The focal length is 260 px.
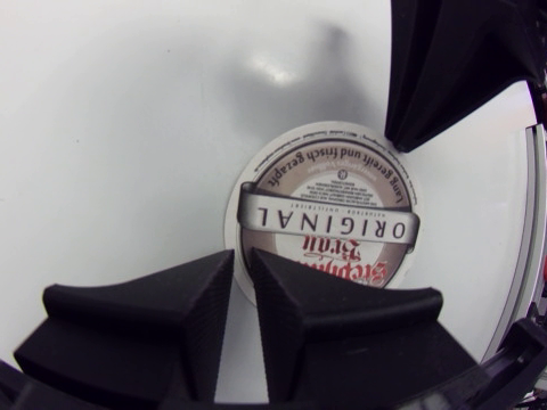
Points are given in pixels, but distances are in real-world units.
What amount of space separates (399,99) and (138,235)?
4.99 inches

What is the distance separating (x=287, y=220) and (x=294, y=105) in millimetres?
59

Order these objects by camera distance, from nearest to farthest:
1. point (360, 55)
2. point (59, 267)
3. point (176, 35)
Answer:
1. point (59, 267)
2. point (176, 35)
3. point (360, 55)

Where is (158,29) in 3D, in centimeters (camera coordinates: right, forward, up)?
(-6.1, 10.9, 9.8)

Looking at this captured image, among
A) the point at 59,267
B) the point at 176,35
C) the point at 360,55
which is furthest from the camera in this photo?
the point at 360,55

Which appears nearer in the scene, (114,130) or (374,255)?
(114,130)

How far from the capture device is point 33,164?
0.087 metres

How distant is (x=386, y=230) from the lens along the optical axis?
4.65 inches

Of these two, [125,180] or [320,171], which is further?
[320,171]

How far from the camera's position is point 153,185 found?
10.6 centimetres

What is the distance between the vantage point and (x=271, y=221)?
122mm

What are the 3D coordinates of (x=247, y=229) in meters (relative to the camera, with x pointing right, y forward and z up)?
(-0.012, 0.118, -0.011)

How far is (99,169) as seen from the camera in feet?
0.324

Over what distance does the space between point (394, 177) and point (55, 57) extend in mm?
199

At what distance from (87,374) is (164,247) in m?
0.077

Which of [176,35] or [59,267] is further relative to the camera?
[176,35]

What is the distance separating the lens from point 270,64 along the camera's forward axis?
12.6 centimetres

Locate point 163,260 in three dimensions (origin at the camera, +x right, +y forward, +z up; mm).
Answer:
(-48, 106, -25)

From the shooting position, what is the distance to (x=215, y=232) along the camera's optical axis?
11.4 cm

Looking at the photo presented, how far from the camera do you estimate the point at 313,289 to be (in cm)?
6.7

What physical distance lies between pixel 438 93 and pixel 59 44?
19.5cm

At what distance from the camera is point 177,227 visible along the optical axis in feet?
0.356

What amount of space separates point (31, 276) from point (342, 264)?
162 mm
